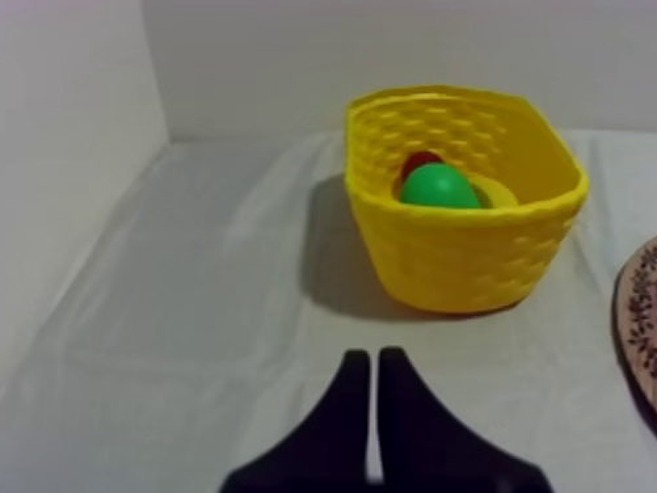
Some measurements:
Comparing how far pixel (142, 121) and the cloth @ (184, 302) are from the camera, the farther is pixel (142, 121).
From the viewpoint of this photo, the green fruit @ (442, 188) is 457 mm away.
The distance from the camera to the basket @ (466, 256) is 360 mm.
The distance of the cloth @ (184, 302) from the green fruit @ (442, 188) is about 265 mm.
As for the wall @ (472, 53) and pixel (53, 38), the farther away is the wall @ (472, 53).
Between pixel (396, 211) and pixel (116, 157), the one lying at greater depth is pixel (116, 157).
